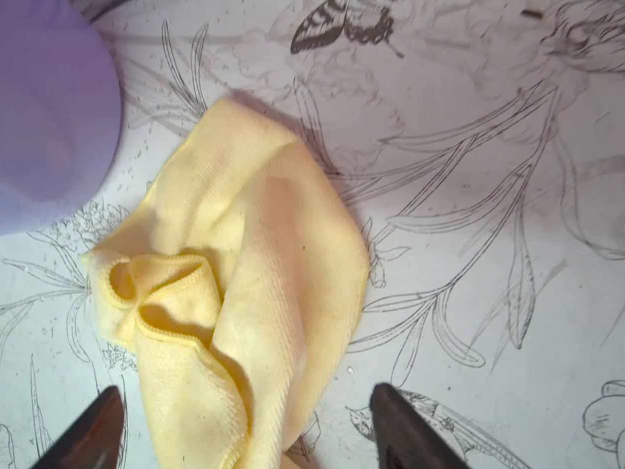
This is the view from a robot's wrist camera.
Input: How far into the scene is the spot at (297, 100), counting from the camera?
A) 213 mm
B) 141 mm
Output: A
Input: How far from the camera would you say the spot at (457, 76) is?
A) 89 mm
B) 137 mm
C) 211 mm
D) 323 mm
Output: C
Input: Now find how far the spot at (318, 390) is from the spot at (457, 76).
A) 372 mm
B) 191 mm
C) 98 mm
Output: B
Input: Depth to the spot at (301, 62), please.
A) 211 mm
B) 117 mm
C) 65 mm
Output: A
